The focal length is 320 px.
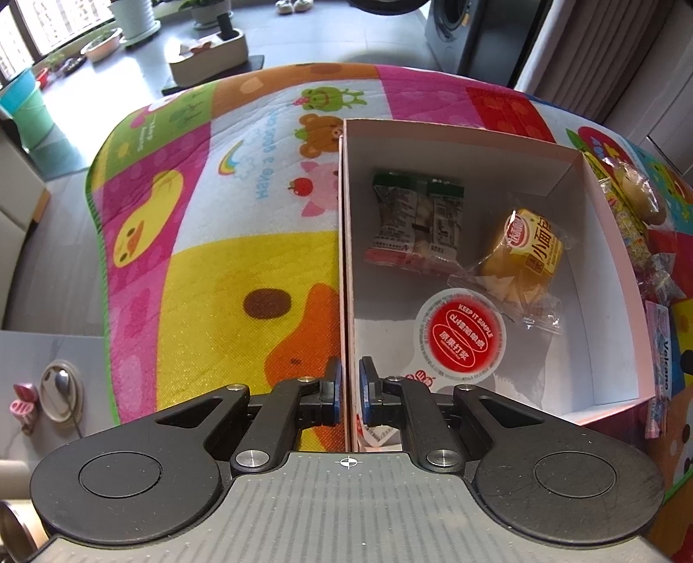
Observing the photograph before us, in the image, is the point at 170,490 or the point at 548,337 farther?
the point at 548,337

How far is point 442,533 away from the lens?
0.041 metres

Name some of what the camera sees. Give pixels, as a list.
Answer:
- play mat (225, 242)

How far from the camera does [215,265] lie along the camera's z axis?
210 millimetres

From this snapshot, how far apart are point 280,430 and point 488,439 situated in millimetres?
52

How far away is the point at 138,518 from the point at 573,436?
97 mm

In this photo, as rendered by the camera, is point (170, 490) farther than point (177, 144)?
No

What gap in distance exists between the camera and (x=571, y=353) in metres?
0.196

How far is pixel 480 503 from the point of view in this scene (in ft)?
0.156

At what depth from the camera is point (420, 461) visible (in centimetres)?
6.3

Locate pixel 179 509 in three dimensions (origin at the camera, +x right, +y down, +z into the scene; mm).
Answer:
(-32, 40, 43)

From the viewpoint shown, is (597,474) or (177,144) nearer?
(597,474)

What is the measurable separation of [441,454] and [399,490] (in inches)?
0.62

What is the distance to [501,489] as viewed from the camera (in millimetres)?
49

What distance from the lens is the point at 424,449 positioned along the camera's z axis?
0.066 m

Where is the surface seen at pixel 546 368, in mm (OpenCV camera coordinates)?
(138, 55, 193)

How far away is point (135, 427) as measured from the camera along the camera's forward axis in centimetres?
6.5
